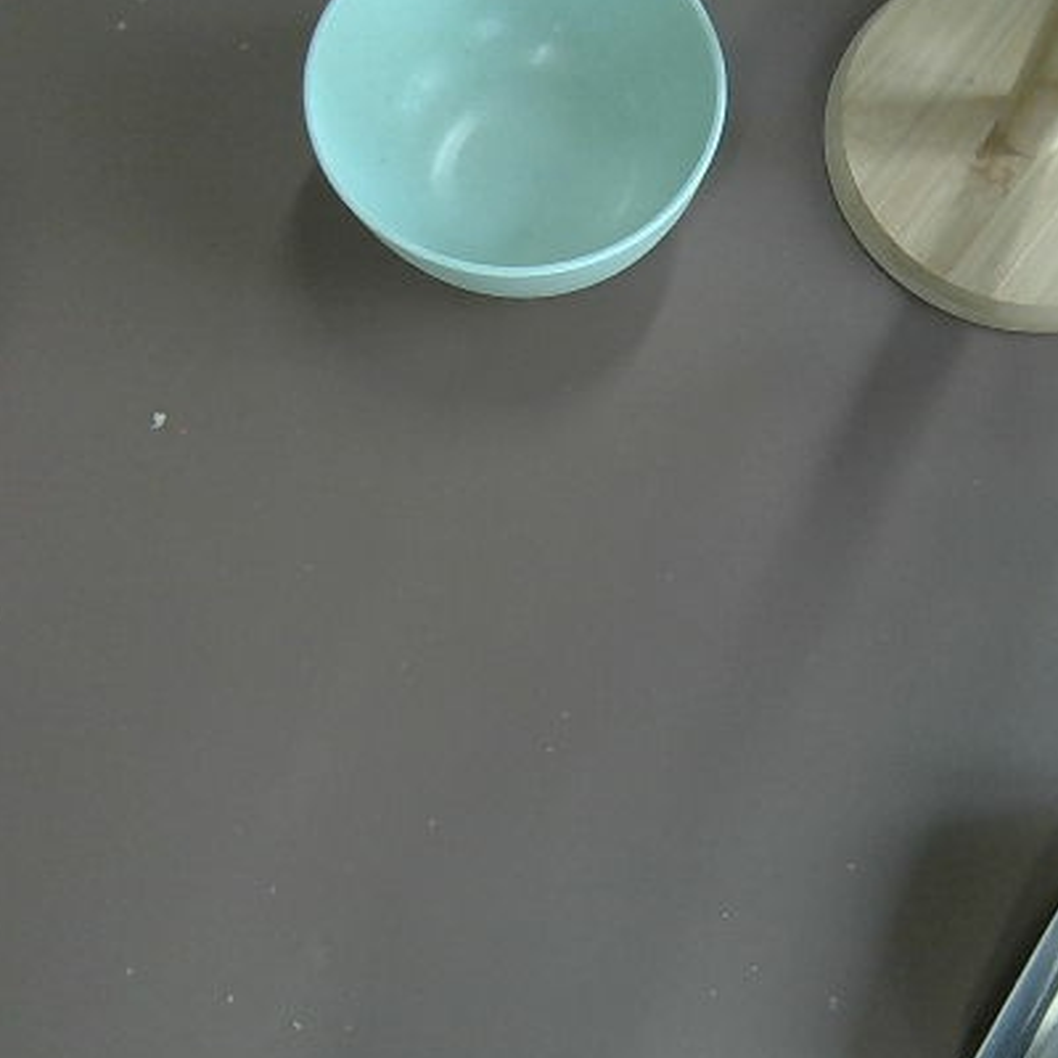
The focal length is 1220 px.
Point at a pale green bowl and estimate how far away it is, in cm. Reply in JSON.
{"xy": [514, 120], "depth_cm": 43.7}
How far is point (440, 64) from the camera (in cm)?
42.7
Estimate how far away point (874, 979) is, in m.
0.389
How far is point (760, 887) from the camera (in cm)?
39.4
